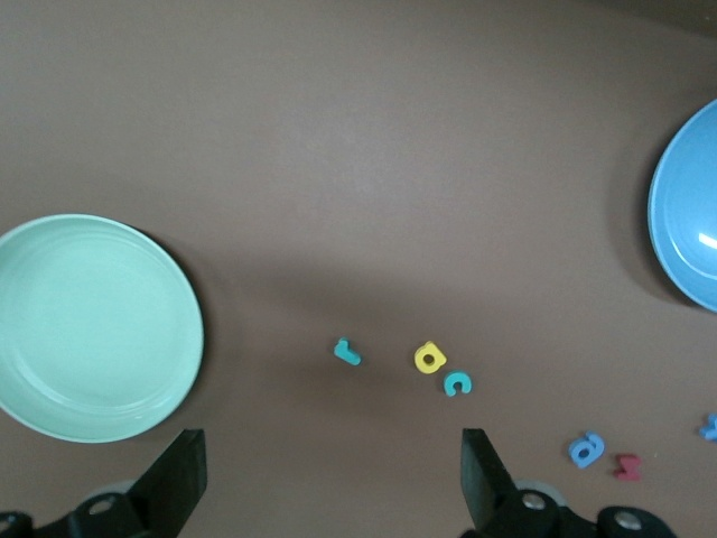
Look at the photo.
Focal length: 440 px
the pale mint-green plate seen at (103, 335) fingertip range:
31cm.
